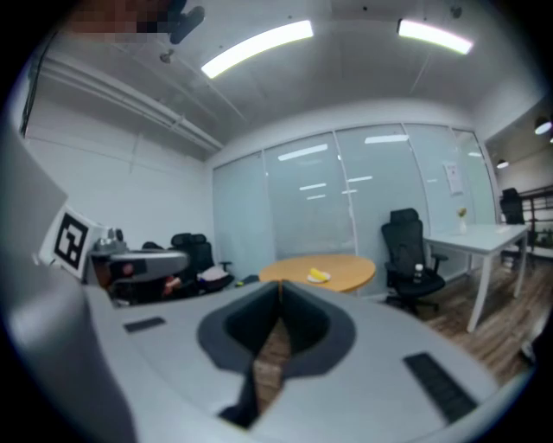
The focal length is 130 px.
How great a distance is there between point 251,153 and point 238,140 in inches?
18.35

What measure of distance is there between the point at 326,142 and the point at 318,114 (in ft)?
1.813

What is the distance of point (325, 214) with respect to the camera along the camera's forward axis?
1.588 metres

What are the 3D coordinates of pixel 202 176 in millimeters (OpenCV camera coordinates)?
(-1545, -830, 2339)

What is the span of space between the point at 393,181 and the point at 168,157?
3405 millimetres

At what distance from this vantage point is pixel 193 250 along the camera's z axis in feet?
5.073

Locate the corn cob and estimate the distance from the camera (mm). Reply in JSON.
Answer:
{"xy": [318, 275], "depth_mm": 792}

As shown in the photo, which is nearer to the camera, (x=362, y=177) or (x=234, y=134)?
(x=362, y=177)

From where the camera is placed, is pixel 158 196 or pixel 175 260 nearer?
pixel 175 260

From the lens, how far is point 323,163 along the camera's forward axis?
5.308ft

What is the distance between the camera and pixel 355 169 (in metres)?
1.469

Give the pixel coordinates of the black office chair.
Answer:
(406, 251)

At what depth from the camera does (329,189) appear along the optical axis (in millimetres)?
1580

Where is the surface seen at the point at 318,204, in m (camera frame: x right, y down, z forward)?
(0.498, -0.173, 1.622)

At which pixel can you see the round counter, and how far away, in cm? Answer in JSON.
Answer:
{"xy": [346, 271], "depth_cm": 87.2}

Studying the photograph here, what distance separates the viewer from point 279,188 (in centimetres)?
181.4

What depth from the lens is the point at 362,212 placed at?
142.6 centimetres

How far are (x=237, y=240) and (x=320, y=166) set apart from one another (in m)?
1.662

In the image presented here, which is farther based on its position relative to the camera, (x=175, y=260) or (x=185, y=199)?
(x=185, y=199)

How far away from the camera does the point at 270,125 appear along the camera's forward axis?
6.329ft
